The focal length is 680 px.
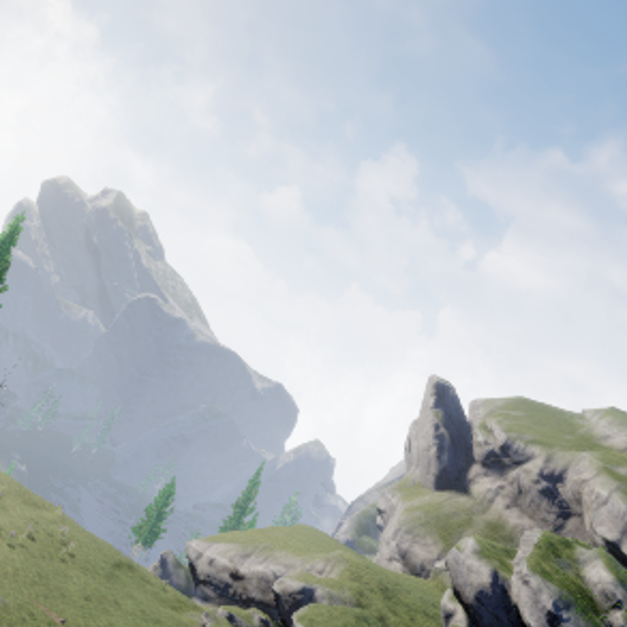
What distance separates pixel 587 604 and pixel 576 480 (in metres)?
31.2

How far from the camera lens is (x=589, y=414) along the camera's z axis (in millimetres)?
82046

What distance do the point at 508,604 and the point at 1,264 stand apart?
31315mm

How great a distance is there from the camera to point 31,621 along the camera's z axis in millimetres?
36224

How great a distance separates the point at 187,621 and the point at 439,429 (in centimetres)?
3666

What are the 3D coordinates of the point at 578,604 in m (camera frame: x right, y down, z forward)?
(12.37, 13.08, 36.49)

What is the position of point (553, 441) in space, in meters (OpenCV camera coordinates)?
(23.19, 11.54, 72.18)

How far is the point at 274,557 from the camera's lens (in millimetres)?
56235

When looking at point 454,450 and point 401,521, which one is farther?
point 454,450

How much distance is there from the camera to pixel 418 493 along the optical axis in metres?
75.5

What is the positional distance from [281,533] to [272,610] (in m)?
7.62

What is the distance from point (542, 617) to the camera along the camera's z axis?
119 feet

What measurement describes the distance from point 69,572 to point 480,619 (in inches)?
926

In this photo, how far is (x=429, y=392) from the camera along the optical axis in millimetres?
82633

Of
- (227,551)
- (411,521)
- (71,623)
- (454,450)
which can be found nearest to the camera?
(71,623)

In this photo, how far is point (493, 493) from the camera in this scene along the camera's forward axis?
232ft

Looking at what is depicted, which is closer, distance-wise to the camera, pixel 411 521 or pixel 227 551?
pixel 227 551

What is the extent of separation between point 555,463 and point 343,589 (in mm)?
28519

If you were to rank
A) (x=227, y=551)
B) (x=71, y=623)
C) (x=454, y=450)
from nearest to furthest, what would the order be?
(x=71, y=623) → (x=227, y=551) → (x=454, y=450)

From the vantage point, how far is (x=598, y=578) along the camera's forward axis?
38.1 m

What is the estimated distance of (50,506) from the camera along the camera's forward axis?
177 ft

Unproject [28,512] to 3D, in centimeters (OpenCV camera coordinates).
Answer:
(-1978, 1307, 5004)
